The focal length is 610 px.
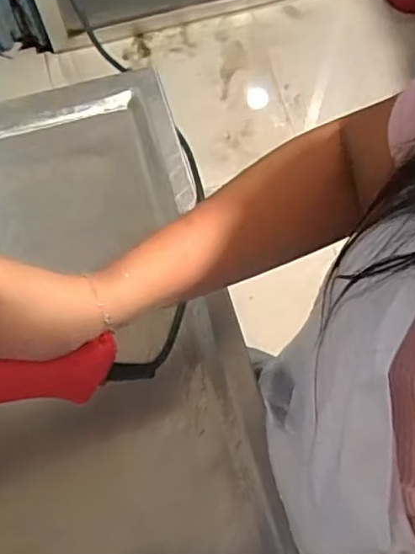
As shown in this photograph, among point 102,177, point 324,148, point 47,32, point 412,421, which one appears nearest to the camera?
point 412,421

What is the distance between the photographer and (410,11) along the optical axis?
177.0 cm

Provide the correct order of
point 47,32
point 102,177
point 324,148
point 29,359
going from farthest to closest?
1. point 47,32
2. point 102,177
3. point 324,148
4. point 29,359

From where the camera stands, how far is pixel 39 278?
0.37 meters

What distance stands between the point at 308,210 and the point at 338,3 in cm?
159.2

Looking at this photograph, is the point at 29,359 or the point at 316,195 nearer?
the point at 29,359

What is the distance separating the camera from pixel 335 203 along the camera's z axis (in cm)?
44.0

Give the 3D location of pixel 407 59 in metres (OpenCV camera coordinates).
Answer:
(0.582, -0.631, 1.795)

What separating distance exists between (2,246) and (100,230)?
0.09m

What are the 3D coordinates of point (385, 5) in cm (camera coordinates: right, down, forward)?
(52.6, -79.6, 182.5)

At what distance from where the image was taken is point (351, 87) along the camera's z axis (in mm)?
1932

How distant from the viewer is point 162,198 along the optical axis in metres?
0.61

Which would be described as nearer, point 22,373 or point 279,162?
point 22,373

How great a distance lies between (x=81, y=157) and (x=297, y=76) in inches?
48.75

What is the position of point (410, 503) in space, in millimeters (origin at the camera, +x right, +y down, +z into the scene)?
(84, 94, 244)

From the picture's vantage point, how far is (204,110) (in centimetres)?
166.3

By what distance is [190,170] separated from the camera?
614 millimetres

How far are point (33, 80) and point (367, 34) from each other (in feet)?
3.27

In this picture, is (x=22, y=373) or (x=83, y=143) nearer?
(x=22, y=373)

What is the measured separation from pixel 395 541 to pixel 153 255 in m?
0.23

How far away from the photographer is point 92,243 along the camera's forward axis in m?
0.61

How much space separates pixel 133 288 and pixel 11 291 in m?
0.07

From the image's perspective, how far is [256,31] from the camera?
1.72 meters
